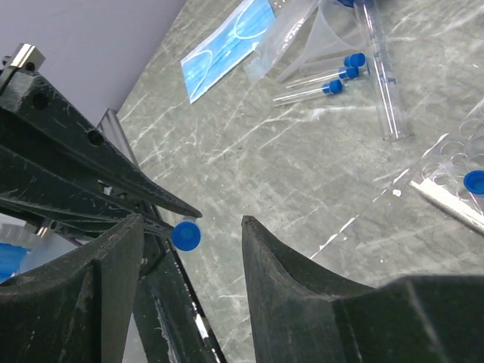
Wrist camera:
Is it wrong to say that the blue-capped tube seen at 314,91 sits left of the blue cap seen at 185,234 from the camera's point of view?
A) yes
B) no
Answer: A
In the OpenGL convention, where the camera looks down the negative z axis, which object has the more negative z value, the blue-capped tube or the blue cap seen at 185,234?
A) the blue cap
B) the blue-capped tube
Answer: B
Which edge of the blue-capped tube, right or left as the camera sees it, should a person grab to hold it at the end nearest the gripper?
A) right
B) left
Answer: B
